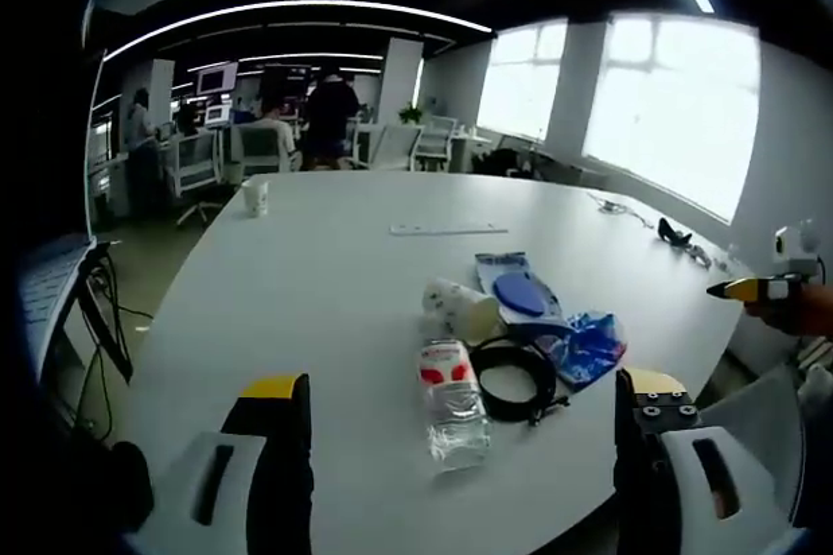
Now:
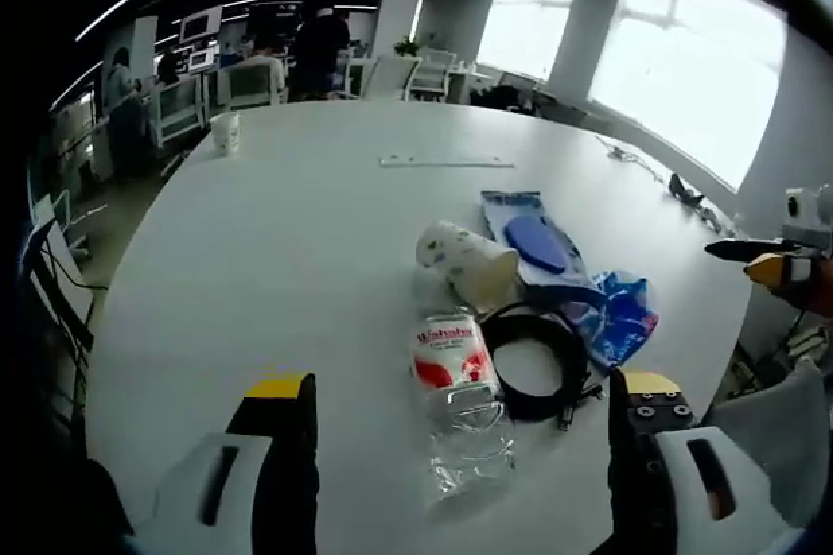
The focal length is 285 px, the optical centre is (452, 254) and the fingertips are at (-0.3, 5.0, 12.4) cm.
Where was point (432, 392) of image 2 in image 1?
[431, 388]
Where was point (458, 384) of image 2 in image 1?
[449, 383]
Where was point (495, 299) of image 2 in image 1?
[482, 335]
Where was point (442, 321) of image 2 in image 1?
[439, 343]
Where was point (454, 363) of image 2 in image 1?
[446, 368]
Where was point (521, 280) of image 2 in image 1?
[502, 321]
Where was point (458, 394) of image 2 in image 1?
[449, 393]
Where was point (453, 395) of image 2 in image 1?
[446, 394]
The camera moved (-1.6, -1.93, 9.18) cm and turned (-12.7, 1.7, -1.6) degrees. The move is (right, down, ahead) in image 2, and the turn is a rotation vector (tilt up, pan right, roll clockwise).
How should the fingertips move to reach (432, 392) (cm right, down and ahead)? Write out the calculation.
Same point in image 1: (431, 388)
Lens distortion: small
Corrected for the turn = (431, 388) rotated by (12.7, -1.7, 1.6) degrees = (422, 317)
Parallax in y = 317 - 392 = -75 px
Pixels from centre = 317 - 254 = 63 px
Depth = (focal length × move down - pixels from centre × move ahead) / parallax = (285 × (-1.93) - 63 × 9.18) / (-75) = (-550.05 - 578.34) / (-75) = -1128.39 / (-75) = 15.0 cm
Right of the camera ≈ -1.1 cm
Down from the camera ≈ 7.9 cm
From the fingertips = (right, down, depth) - fingertips = (-1.1, 7.9, 15.0) - (-0.3, 5.0, 12.4) = (-0.8, 2.9, 2.6) cm
Between the fingers? no
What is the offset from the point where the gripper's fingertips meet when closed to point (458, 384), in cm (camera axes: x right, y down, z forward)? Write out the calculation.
Same point in image 1: (449, 383)
Lens distortion: small
Corrected for the turn = (449, 383) rotated by (12.7, -1.7, 1.6) degrees = (439, 313)
Parallax in y = 313 - 384 = -71 px
Pixels from centre = 313 - 254 = 59 px
Depth = (focal length × move down - pixels from centre × move ahead) / parallax = (285 × (-1.93) - 59 × 9.18) / (-71) = (-550.05 - 541.62) / (-71) = -1091.67 / (-71) = 15.4 cm
Right of the camera ≈ 0.3 cm
Down from the camera ≈ 7.5 cm
From the fingertips = (right, down, depth) - fingertips = (0.3, 7.5, 15.4) - (-0.3, 5.0, 12.4) = (0.6, 2.5, 3.0) cm
Between the fingers? no
